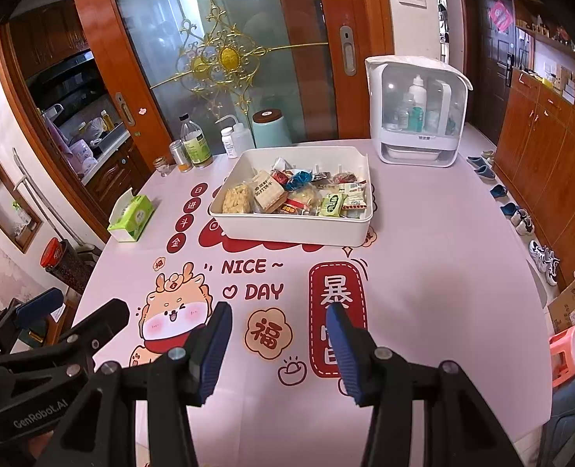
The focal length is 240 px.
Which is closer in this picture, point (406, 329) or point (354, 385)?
point (354, 385)

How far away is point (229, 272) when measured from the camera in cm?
46.6

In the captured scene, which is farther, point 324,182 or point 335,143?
point 335,143

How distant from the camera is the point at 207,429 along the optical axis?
266mm

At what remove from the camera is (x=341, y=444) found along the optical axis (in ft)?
0.764

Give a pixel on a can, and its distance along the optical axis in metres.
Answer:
(181,156), 0.733 metres

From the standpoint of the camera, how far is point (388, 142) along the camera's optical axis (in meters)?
0.551

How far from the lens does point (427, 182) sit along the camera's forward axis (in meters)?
0.552

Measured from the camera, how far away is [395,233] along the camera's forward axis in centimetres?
46.3

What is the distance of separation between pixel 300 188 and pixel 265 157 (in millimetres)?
169

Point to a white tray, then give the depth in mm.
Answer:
[293, 235], 462 mm

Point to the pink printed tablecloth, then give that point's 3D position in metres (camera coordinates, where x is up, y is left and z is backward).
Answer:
(434, 273), at (-0.073, -0.280, -0.386)

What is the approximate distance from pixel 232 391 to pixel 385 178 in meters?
0.590

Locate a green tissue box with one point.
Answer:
(131, 218)

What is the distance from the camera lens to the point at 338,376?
0.307 m

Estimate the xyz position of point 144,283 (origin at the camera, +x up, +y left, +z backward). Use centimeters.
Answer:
(-11.4, 33.7, -48.1)

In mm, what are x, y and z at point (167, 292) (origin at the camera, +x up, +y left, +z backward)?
(-125, 257, -455)

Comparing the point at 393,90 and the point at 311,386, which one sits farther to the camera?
the point at 393,90

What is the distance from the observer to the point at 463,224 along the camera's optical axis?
0.445m

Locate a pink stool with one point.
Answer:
[566, 350]

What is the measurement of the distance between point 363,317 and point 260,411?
22.5cm

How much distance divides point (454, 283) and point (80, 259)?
1858 mm

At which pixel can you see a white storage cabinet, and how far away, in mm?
(418, 112), 494 mm
